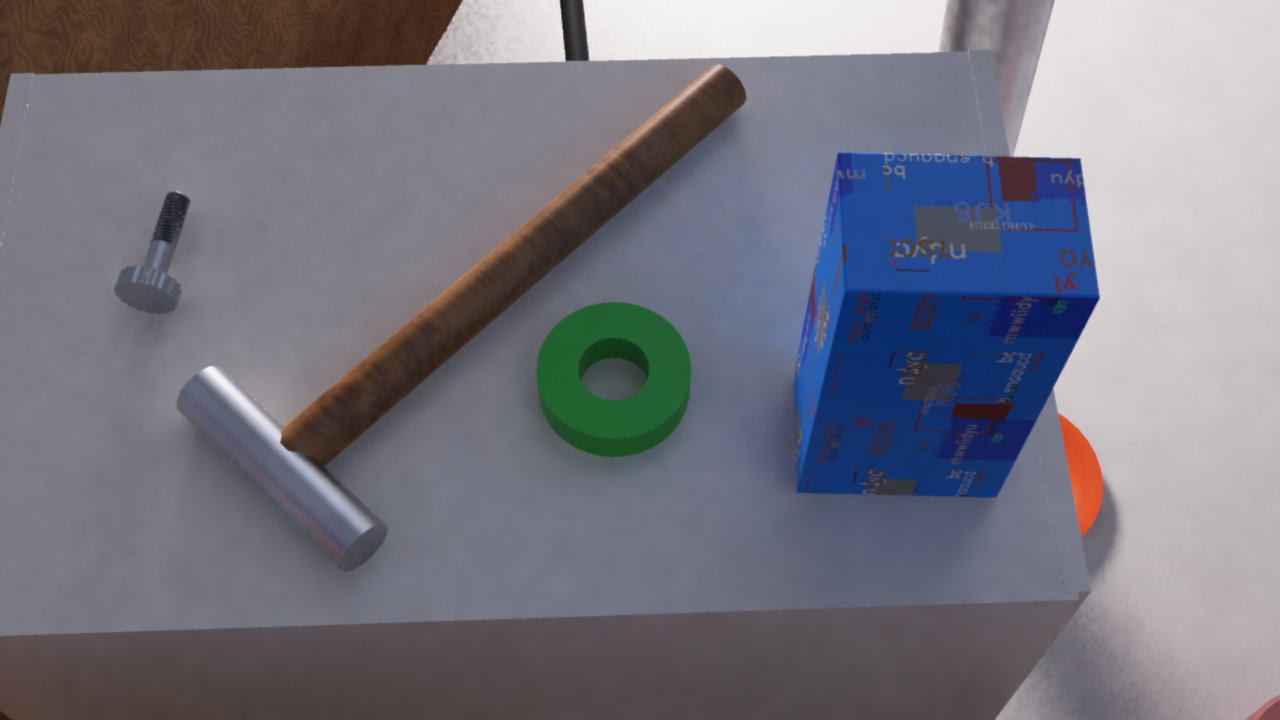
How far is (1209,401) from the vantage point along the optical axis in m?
1.374

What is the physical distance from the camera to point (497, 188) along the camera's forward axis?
76.9 cm

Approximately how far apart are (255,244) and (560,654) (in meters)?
0.246

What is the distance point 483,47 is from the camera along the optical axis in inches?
61.42

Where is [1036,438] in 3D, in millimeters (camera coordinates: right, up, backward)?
(180, -36, -705)

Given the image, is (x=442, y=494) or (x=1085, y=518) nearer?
(x=442, y=494)

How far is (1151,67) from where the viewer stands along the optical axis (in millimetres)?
1554

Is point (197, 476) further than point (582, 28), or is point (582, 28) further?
point (582, 28)

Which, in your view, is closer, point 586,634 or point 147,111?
point 586,634

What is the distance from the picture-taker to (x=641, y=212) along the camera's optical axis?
762 millimetres

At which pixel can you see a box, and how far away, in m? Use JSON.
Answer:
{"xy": [938, 320], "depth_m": 0.555}

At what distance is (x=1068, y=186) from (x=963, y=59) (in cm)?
26.7

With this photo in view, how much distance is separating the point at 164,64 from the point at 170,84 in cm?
51.1

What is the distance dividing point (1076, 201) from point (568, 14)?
0.914m

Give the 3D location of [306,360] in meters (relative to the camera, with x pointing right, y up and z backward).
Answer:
(-0.155, 0.000, -0.721)

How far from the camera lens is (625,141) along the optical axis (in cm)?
75.5

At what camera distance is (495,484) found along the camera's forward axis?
692 mm

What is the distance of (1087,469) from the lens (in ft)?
4.354
